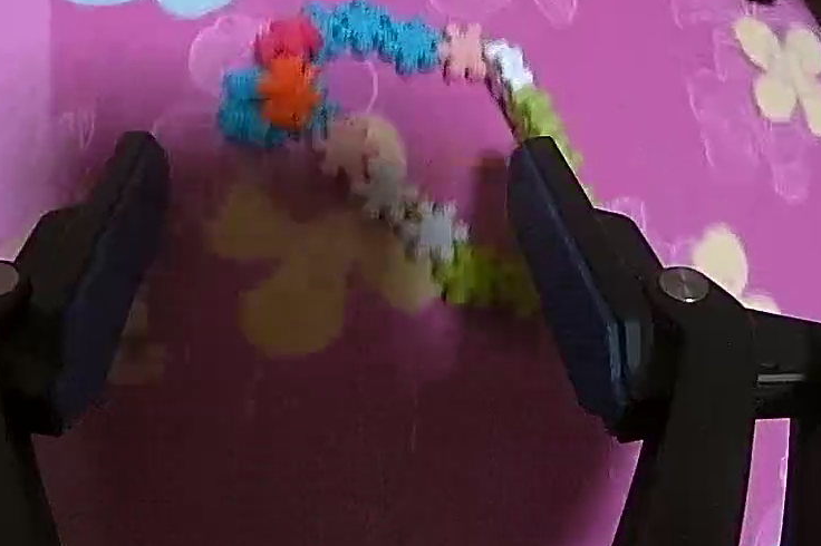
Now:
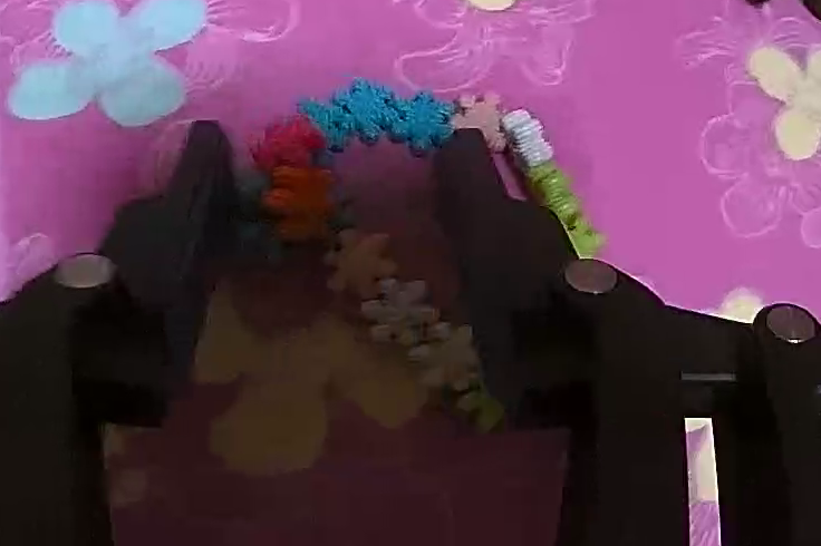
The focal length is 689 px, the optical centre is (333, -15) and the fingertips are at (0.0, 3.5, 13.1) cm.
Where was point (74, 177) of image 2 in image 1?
[123, 60]
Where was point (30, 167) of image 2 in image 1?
[81, 48]
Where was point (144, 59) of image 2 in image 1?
out of view
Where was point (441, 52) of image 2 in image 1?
out of view
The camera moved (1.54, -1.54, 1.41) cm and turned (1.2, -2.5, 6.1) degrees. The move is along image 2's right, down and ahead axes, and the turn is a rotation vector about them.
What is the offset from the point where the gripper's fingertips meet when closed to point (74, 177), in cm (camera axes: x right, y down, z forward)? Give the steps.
Same point in image 1: (123, 60)
Lens distortion: too large to triangulate
Depth ~ 12.5 cm
Right of the camera ~ -5.1 cm
Down from the camera ~ 3.8 cm
From the fingertips = (right, down, depth) - fingertips = (-5.1, 3.8, 12.5) - (0.0, 3.5, 13.1) = (-5.1, 0.3, -0.6) cm
If I closed now, would that point be between the fingertips? no
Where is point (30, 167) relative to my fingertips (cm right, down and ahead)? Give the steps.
Same point in image 1: (81, 48)
Lens distortion: too large to triangulate
Depth ~ 12.5 cm
Right of the camera ~ -6.1 cm
Down from the camera ~ 3.6 cm
From the fingertips = (right, down, depth) - fingertips = (-6.1, 3.6, 12.5) - (0.0, 3.5, 13.1) = (-6.1, 0.1, -0.6) cm
If I closed now, would that point be between the fingertips? no
